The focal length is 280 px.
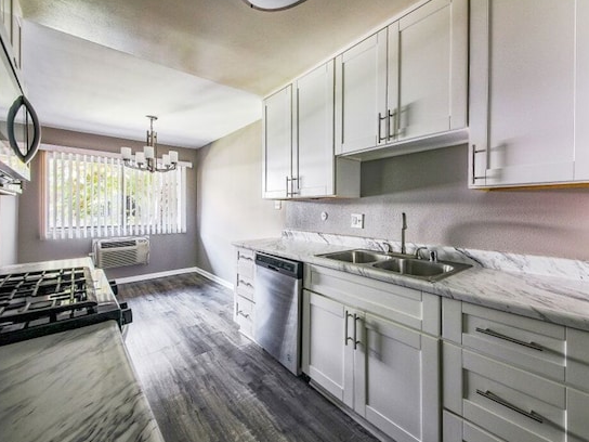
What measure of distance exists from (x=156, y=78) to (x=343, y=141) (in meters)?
1.88

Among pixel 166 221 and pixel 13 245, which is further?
pixel 166 221

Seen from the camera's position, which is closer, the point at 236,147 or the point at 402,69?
the point at 402,69

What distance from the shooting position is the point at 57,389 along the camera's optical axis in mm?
588

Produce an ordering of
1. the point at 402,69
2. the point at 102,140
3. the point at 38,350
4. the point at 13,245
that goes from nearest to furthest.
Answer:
the point at 38,350, the point at 402,69, the point at 13,245, the point at 102,140

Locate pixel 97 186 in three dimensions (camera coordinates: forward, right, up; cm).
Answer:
(460, -305, 53)

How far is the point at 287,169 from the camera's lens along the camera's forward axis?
260 centimetres

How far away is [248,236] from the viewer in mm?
4025

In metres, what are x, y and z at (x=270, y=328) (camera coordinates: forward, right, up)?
(2.31, -0.19, -0.89)

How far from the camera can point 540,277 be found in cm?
130

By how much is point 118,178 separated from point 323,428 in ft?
15.6

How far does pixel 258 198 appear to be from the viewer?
380cm

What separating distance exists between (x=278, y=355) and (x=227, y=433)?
67 cm

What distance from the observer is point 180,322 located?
3190mm

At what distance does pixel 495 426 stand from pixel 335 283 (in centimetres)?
97

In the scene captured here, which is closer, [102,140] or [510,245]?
[510,245]

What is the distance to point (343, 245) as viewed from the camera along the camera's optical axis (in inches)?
95.9

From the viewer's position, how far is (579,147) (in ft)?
3.35

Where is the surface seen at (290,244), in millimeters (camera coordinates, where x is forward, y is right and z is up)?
(2668, -24, -224)

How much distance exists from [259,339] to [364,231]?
4.34 feet

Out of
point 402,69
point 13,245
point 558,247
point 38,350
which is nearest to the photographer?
point 38,350

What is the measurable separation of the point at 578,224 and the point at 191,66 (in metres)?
2.82

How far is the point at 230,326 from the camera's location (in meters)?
3.03
